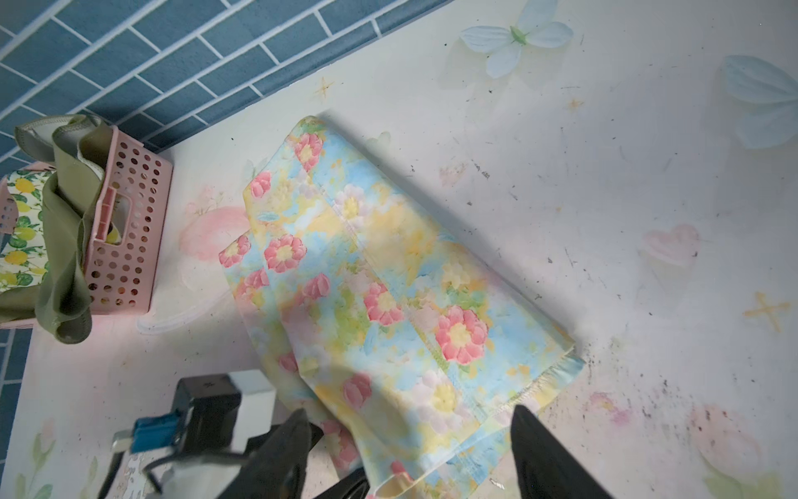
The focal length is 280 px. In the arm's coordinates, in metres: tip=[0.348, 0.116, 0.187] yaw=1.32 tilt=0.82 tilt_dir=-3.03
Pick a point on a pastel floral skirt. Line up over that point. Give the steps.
Pastel floral skirt: pixel (397, 340)
Where the gripper would land: (468, 378)
Gap right in the picture ~ -0.063 m
Gap up in the picture ~ 0.028 m
Picture right, in the arm's axes = (cos(yaw), sin(yaw)) = (cos(1.32), sin(1.32)) = (0.248, 0.969)
Picture up, in the arm's axes = (-sin(yaw), cos(yaw)) = (-0.969, 0.248)
Move = gap right * picture right + gap up * picture up = -0.063 * (0.248, 0.969) + 0.028 * (-0.969, 0.248) = (-0.043, -0.054) m
Target = tip + move = (0.348, 0.116) + (-0.043, -0.054) = (0.305, 0.062) m
Length of the move = sqrt((-0.043)**2 + (-0.054)**2) = 0.069 m
Lined up before the move (within 0.02 m)? 0.069 >= 0.02, so no
